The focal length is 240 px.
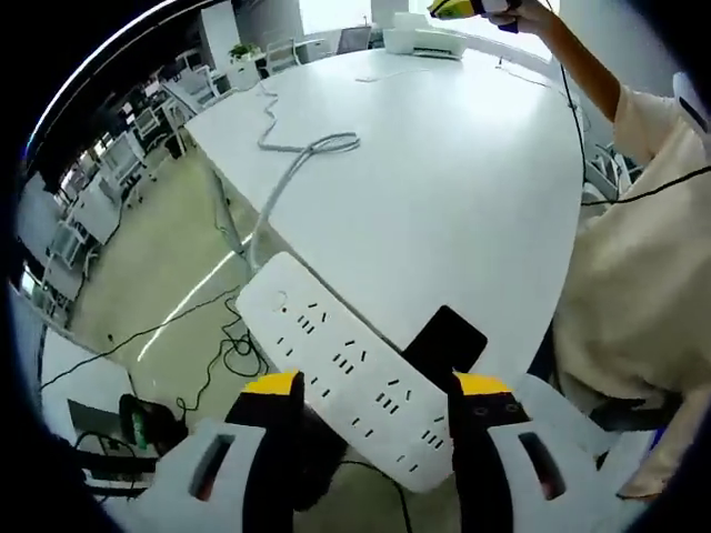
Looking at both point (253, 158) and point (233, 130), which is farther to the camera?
point (233, 130)

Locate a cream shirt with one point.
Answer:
(644,278)

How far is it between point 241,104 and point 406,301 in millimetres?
760

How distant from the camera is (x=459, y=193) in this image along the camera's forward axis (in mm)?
242

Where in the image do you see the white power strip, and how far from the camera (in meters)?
(344, 372), 0.148 meters

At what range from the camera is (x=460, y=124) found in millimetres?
336

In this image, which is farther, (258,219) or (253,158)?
(253,158)

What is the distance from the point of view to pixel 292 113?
39.6 centimetres

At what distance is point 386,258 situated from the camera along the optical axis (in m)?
0.206

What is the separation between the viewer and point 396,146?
0.972 ft

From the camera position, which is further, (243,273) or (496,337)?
(243,273)

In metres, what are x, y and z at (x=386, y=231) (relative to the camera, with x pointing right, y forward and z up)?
(0.014, 0.220, 0.033)

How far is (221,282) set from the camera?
1057 millimetres

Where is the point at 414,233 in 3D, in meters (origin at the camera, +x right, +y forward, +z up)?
(0.041, 0.217, 0.031)

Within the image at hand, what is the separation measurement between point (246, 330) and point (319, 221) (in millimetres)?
928

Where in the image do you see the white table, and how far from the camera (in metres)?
(444, 189), 0.247 metres

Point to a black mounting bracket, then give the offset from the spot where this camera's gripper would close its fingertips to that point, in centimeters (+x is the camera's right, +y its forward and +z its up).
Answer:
(447, 339), offset (6.1, 4.2, -0.6)

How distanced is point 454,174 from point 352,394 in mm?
260

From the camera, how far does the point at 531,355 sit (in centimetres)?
15.2

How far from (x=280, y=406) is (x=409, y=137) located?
355mm

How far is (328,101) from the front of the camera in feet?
1.371
